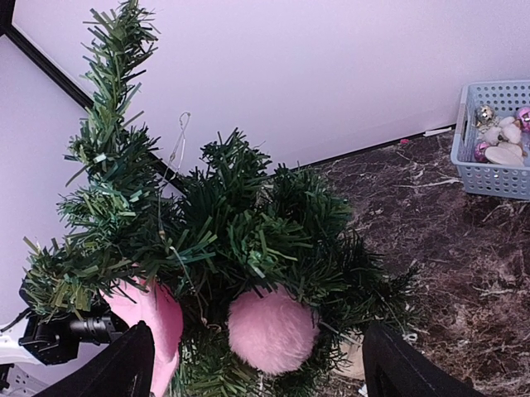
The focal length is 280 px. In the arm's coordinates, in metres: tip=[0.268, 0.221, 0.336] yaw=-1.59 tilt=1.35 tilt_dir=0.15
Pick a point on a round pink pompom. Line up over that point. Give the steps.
Round pink pompom: pixel (273, 330)
Spot straight below the gripper: (411, 392)
Offset right in the picture ≈ -0.016 m
Offset up in the picture ≈ 0.021 m
Picture right, in the arm's axes = (cos(yaw), sin(yaw)) = (cos(-1.59), sin(-1.59)) = (-0.019, -1.000)
Picture up, in the arm's axes = (-sin(yaw), cos(yaw)) = (1.000, -0.019)
Move = offset right · picture right + offset up · picture up = -0.016 · (-0.019, -1.000) + 0.021 · (1.000, -0.019) = (0.021, 0.016) m
New position = tip + move = (0.268, 0.221) + (0.021, 0.016) = (0.289, 0.237) m
Length of the move = √(0.021² + 0.016²) = 0.026 m
Lined up before moving (within 0.02 m)? 0.026 ≥ 0.02, so no
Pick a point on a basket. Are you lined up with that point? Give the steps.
Basket: pixel (492, 179)
Spot straight below the gripper: (411, 392)
Offset right in the picture ≈ 0.223 m
Offset up in the picture ≈ 0.222 m
Picture right, in the arm's axes = (cos(yaw), sin(yaw)) = (cos(-1.59), sin(-1.59)) = (-0.019, -1.000)
Picture up, in the arm's axes = (-sin(yaw), cos(yaw)) = (1.000, -0.019)
Move = offset right · picture right + offset up · picture up = 0.223 · (-0.019, -1.000) + 0.222 · (1.000, -0.019) = (0.218, -0.227) m
New position = tip + move = (0.268, 0.221) + (0.218, -0.227) = (0.486, -0.006) m
Length of the move = √(0.218² + (-0.227)²) = 0.315 m
Lined up (within 0.02 m)? 0.315 ≥ 0.02, so no
